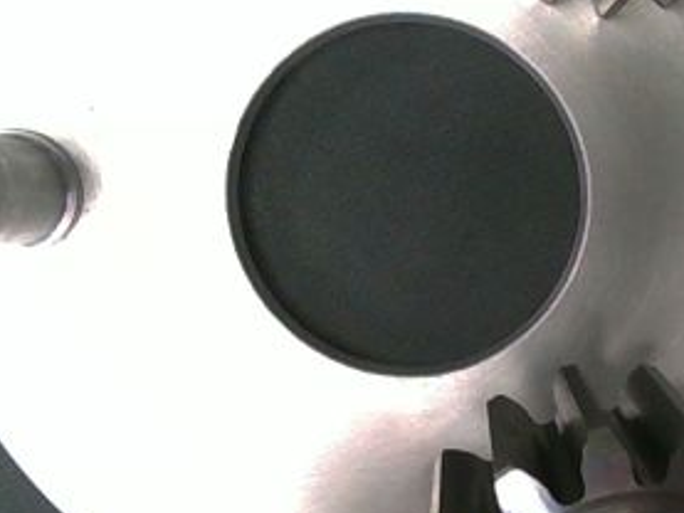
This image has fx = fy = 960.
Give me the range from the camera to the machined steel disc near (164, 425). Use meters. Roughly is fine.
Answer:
Maybe 0.14 m.
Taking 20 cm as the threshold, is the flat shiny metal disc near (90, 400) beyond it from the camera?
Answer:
no
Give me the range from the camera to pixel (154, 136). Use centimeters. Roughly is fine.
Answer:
14 cm or so.
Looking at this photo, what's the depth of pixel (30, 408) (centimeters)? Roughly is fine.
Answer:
Estimated at 14 cm.
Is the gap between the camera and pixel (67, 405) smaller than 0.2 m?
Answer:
yes
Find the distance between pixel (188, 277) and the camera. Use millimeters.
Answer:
I'd say 138 mm.
